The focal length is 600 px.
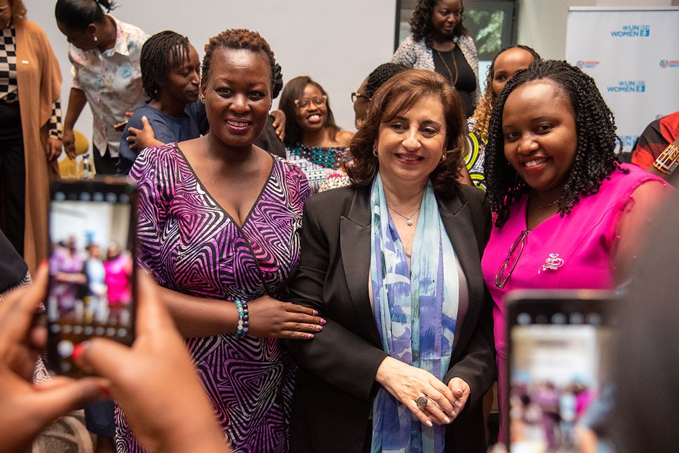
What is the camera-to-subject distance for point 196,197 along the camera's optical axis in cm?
180

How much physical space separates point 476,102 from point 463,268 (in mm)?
2677

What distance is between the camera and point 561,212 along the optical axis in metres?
1.67

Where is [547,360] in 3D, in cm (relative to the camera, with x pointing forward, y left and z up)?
(72, -25, -16)

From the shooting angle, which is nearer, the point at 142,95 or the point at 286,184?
the point at 286,184

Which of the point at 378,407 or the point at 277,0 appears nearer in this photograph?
the point at 378,407

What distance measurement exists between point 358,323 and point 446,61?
2.82 meters

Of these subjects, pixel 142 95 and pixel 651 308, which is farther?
pixel 142 95

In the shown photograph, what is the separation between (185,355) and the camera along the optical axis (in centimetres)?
72

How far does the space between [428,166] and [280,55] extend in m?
4.20

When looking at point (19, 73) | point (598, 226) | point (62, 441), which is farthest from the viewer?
point (19, 73)

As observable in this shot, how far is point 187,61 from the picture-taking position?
286 cm

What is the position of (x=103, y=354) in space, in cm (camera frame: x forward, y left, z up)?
(68, 27, -15)

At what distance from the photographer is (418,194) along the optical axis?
2006 millimetres

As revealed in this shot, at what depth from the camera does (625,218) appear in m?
1.54

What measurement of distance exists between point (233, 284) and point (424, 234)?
0.62m

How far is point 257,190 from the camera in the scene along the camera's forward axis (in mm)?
1912

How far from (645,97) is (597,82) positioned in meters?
0.41

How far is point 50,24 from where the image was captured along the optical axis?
5650mm

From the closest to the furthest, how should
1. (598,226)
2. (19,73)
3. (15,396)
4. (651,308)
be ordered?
(651,308) < (15,396) < (598,226) < (19,73)

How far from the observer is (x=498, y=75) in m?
3.24

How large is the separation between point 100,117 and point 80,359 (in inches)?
143

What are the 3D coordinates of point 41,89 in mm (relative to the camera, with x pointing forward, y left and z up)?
(3877, 1945, 896)
